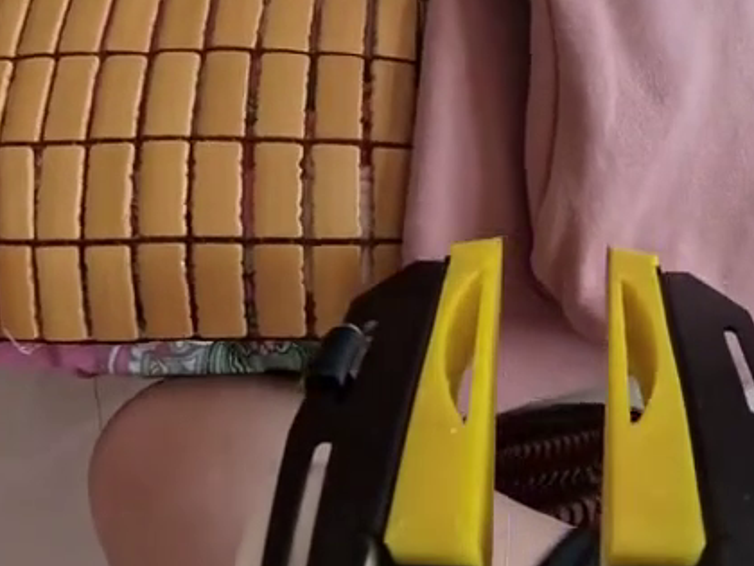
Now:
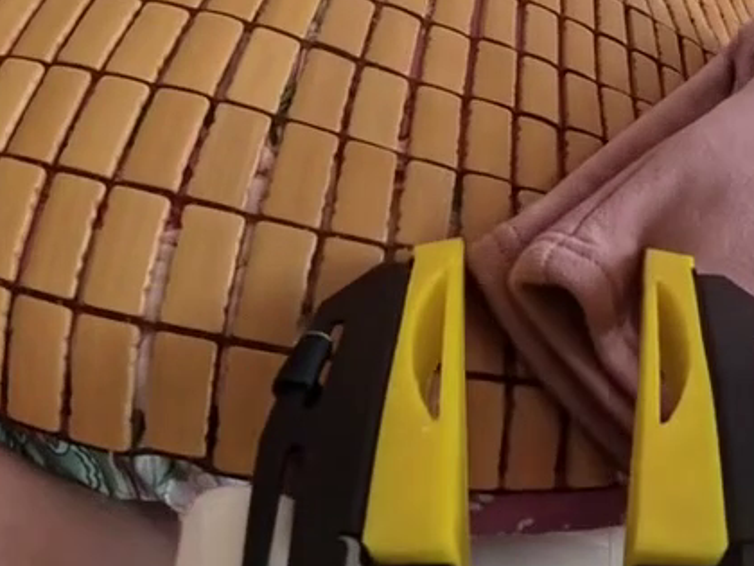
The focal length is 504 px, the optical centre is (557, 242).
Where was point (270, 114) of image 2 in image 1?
[411, 59]
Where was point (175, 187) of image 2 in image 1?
[355, 134]
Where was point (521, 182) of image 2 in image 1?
hidden
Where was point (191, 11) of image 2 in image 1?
out of view
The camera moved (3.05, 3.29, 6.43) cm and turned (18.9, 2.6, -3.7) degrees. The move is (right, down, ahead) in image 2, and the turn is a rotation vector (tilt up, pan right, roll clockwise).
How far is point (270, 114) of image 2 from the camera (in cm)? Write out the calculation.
In image 1: (411, 59)
Lens distortion: too large to triangulate
Depth ≈ 16.1 cm
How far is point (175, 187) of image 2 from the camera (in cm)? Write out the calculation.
In image 1: (355, 134)
Lens distortion: too large to triangulate
Depth ≈ 13.4 cm
